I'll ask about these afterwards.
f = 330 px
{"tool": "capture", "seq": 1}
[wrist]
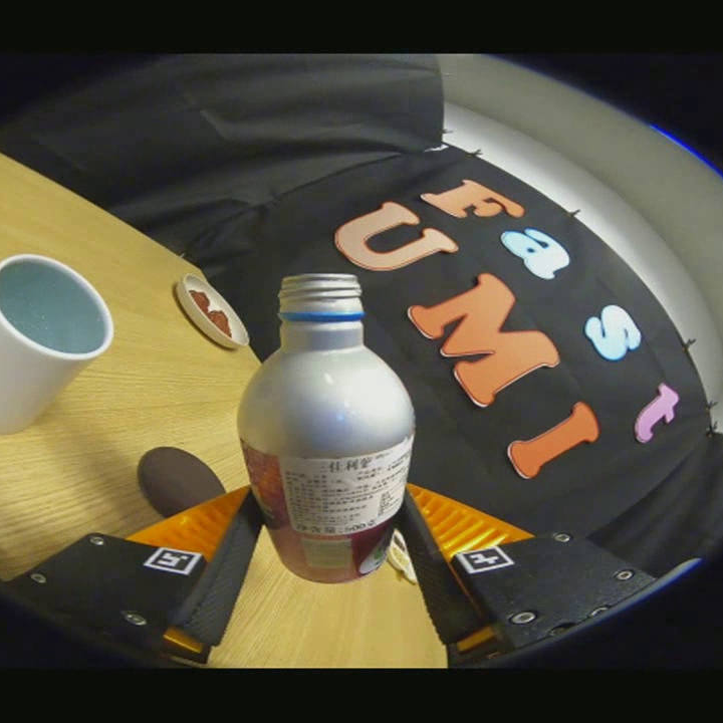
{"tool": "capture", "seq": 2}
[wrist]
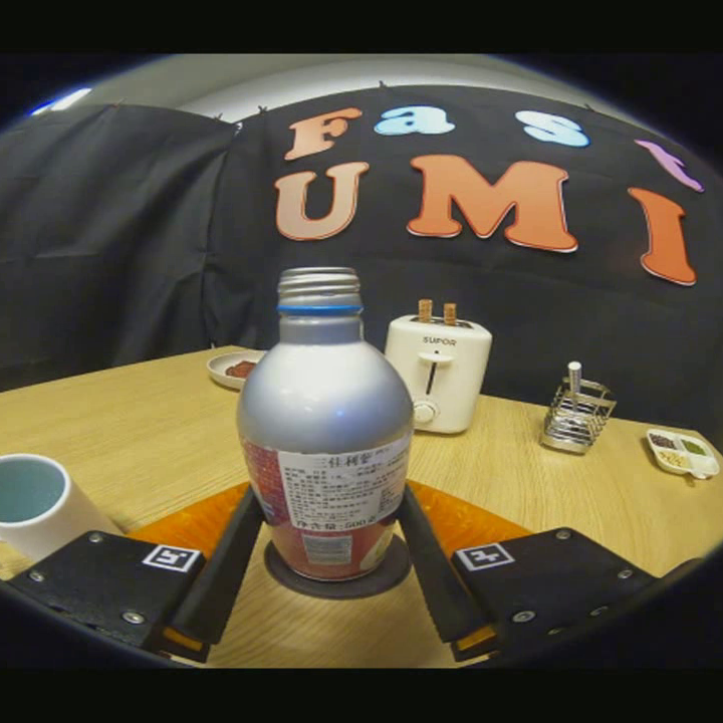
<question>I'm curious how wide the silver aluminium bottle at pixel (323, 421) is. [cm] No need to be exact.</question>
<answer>Around 6 cm.</answer>
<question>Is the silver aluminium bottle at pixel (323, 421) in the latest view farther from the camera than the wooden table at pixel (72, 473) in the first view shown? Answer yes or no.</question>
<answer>No.</answer>
